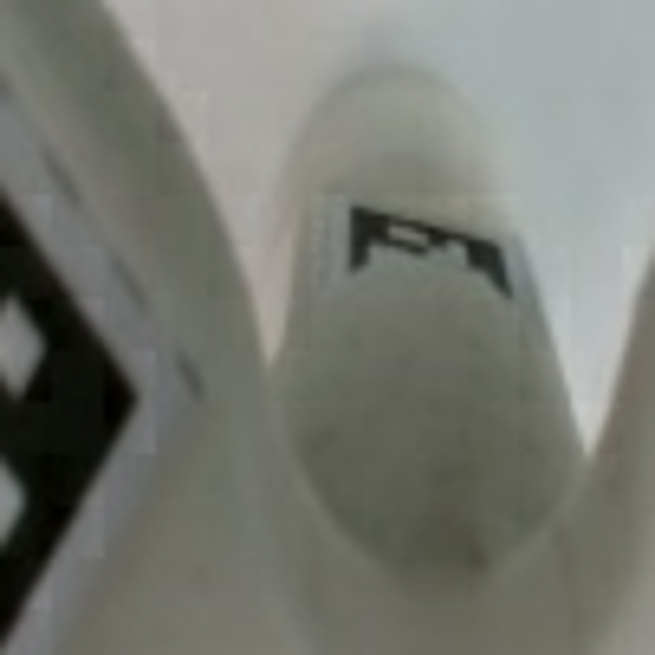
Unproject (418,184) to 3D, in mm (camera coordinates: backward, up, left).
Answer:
(-144, 11, -13)

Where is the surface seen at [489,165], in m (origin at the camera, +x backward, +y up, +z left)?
(-0.164, 0.015, -0.026)

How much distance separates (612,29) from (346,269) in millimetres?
65

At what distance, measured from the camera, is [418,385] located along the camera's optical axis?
3.80 inches

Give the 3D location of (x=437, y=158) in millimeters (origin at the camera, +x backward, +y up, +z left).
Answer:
(-151, 14, -16)

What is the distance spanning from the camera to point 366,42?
0.16m

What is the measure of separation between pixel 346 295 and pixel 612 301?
2.95 inches

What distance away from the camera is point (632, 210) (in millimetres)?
167

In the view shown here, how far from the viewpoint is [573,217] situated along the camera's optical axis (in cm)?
16.7

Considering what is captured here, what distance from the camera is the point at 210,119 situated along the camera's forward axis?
166 mm

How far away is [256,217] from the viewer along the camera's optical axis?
16.9cm

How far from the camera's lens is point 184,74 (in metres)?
0.17

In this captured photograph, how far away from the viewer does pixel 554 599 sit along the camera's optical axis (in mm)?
66

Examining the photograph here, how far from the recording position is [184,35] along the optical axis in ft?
0.54

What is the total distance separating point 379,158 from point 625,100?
43 mm
